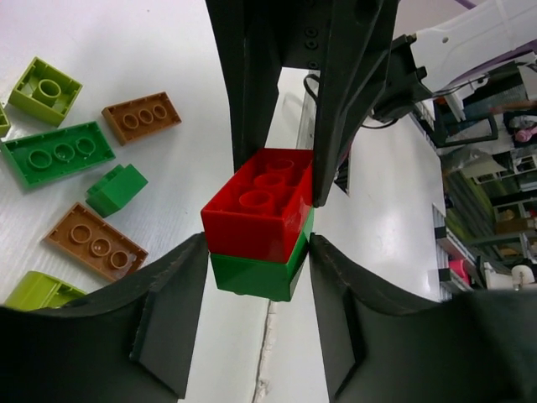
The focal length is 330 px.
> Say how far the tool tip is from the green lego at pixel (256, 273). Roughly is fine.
3 centimetres
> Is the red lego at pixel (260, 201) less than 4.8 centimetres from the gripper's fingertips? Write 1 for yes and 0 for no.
1
